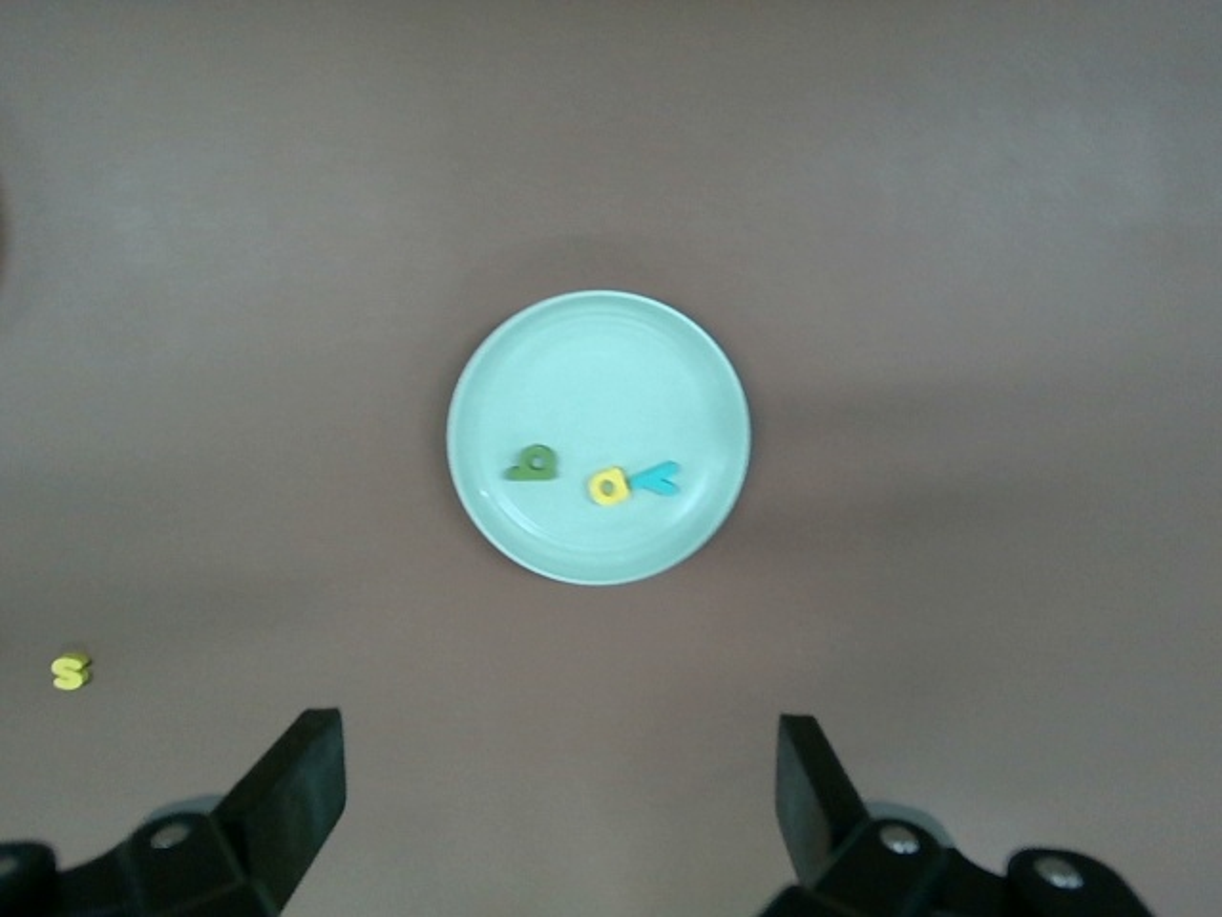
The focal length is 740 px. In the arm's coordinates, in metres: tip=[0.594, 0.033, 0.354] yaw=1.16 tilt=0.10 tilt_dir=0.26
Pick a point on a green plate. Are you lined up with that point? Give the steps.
Green plate: at (575, 373)
Going straight down, the gripper lands at: (562, 449)
Offset right in the picture ~ 0.010 m
Offset up in the picture ~ 0.052 m
Picture right, in the arm's axes = (cos(yaw), sin(yaw)) = (cos(1.16), sin(1.16)) = (0.399, 0.917)
Picture up, in the arm's axes = (-sin(yaw), cos(yaw)) = (-0.917, 0.399)
Move = offset right * picture right + offset up * picture up = 0.010 * (0.399, 0.917) + 0.052 * (-0.917, 0.399) = (-0.044, 0.030) m
Target = tip + move = (0.594, 0.033) + (-0.044, 0.030) = (0.550, 0.063) m
Distance to move = sqrt((-0.044)**2 + 0.030**2) = 0.053 m
Lined up (within 0.02 m)? 0.053 >= 0.02, so no
